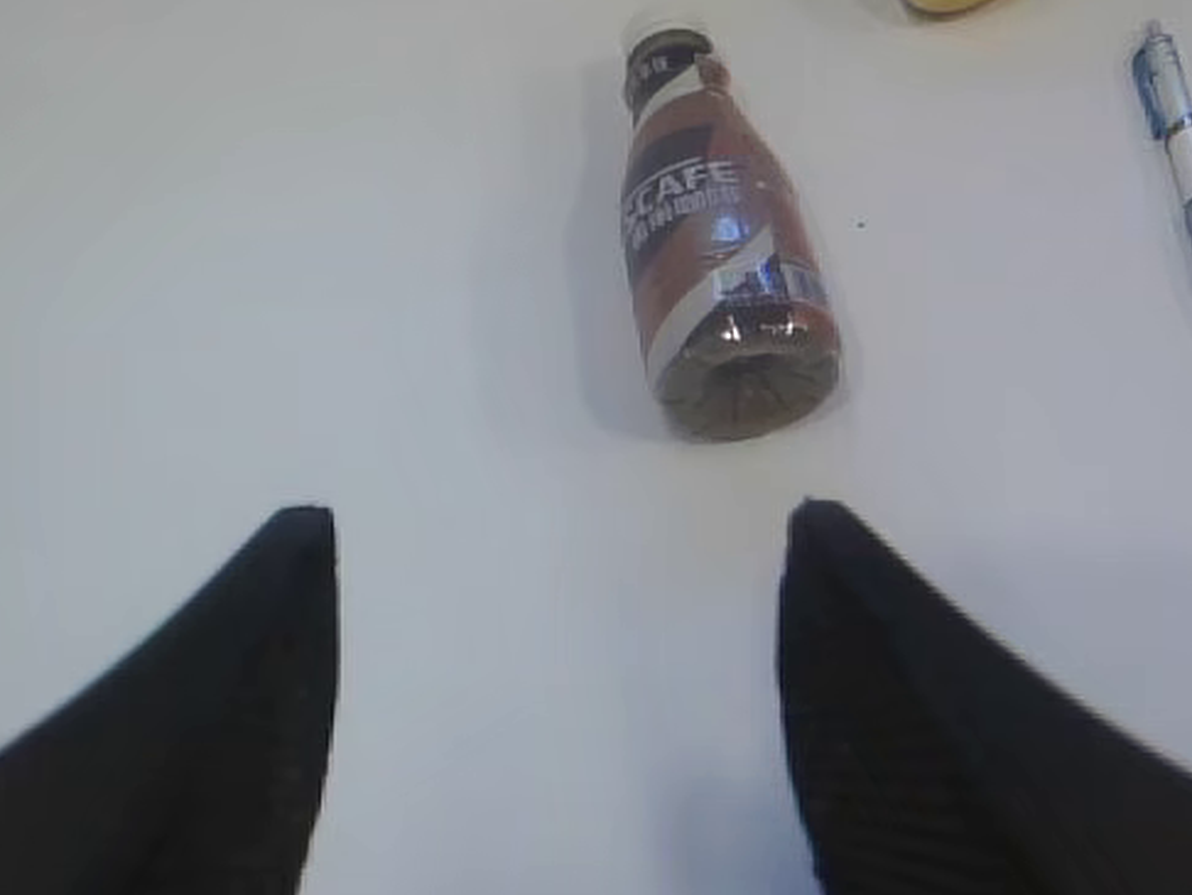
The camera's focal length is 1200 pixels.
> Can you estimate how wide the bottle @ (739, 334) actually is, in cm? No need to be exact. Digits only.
5
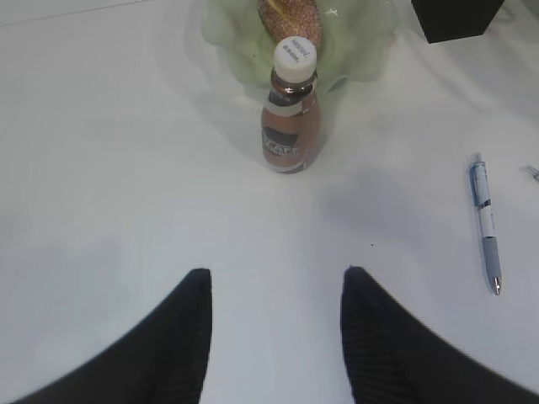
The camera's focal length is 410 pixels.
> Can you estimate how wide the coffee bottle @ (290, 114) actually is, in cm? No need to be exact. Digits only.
5
